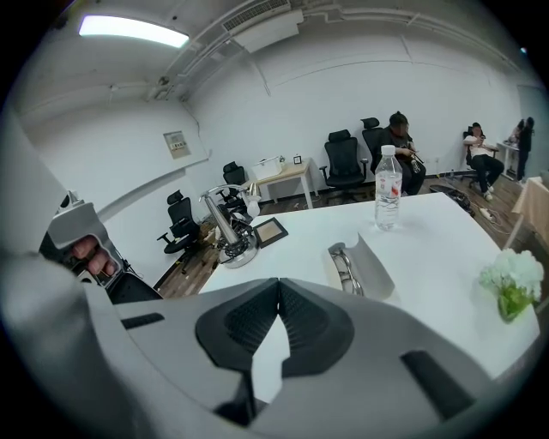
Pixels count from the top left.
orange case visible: No.
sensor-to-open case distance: 0.8 ft.
